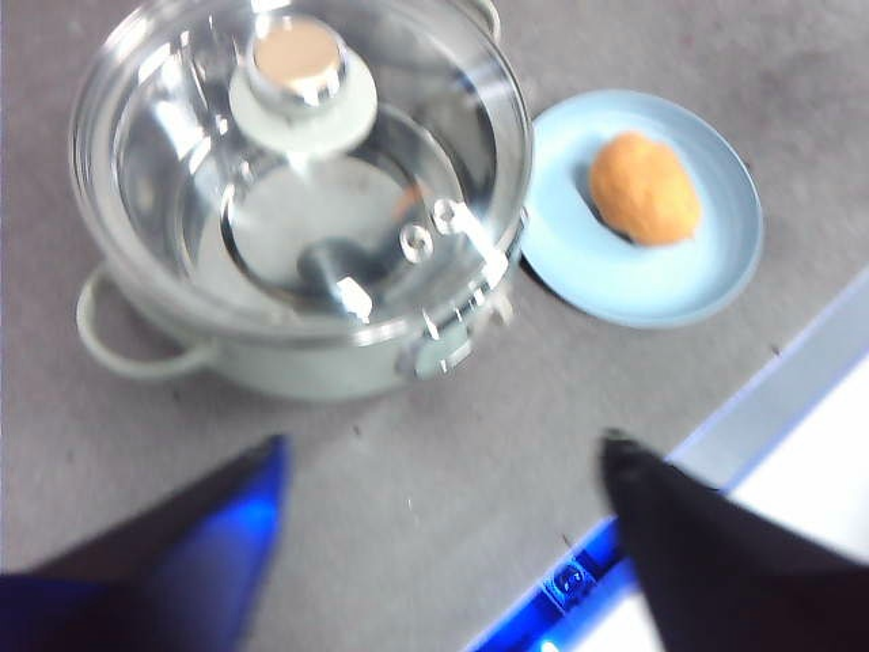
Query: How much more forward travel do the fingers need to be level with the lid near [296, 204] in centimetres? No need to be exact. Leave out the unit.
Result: 33
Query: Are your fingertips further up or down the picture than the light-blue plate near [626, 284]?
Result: down
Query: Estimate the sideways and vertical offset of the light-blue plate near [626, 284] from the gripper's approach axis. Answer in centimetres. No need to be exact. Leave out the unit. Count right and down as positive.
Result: [14, 6]
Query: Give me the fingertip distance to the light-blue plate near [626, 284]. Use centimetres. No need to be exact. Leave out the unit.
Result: 37
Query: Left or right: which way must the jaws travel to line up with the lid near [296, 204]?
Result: left
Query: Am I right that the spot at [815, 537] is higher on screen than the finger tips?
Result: no
